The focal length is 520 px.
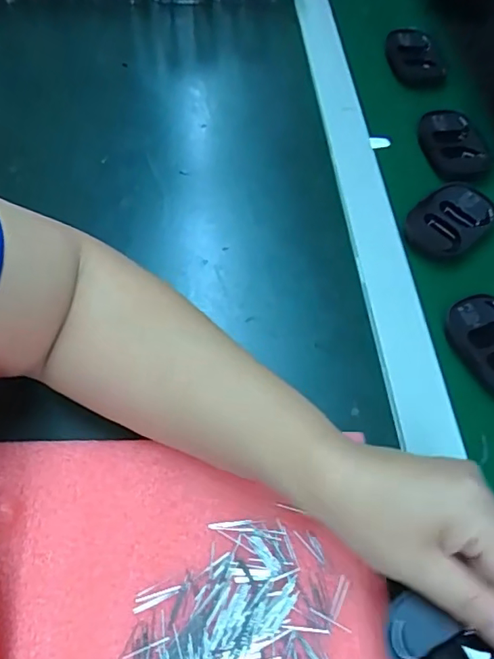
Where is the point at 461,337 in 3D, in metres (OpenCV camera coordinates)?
(0.163, 0.006, 0.390)

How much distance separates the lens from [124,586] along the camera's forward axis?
286mm

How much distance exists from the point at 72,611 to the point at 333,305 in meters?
0.27

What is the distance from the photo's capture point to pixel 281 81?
53.7cm

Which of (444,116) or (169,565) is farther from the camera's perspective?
(444,116)

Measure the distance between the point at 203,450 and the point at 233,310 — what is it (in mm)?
129

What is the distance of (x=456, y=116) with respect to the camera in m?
0.52

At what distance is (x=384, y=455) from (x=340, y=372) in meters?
0.10

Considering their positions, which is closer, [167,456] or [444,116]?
[167,456]

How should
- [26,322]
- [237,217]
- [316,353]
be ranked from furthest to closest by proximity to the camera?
1. [237,217]
2. [316,353]
3. [26,322]

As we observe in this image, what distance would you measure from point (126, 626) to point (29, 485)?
0.10 meters

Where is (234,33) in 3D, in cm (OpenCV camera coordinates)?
(-1.4, -33.4, 60.3)

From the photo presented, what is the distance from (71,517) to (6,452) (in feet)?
0.20

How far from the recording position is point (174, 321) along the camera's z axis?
0.31 m

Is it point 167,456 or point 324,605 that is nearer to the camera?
point 324,605

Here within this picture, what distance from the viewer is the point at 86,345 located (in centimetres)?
30.3

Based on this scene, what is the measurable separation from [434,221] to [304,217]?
11.4 centimetres

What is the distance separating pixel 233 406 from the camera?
0.28 meters

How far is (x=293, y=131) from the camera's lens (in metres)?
0.50

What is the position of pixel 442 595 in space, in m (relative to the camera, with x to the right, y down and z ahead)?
(0.093, 0.126, 0.237)

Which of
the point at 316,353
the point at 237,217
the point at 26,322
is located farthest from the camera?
the point at 237,217

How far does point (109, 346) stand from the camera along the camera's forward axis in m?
0.30

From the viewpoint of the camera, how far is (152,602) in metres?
0.28
